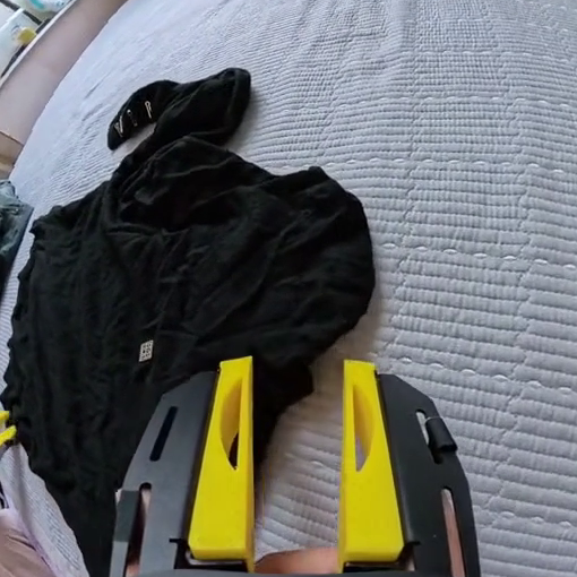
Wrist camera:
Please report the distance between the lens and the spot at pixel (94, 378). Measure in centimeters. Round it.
27cm
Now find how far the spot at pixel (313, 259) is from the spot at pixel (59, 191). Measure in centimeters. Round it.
59cm
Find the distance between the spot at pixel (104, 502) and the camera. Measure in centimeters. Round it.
22cm
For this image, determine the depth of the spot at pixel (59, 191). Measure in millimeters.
521mm
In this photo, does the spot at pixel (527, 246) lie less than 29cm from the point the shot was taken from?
Yes
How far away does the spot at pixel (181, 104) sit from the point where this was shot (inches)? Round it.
12in
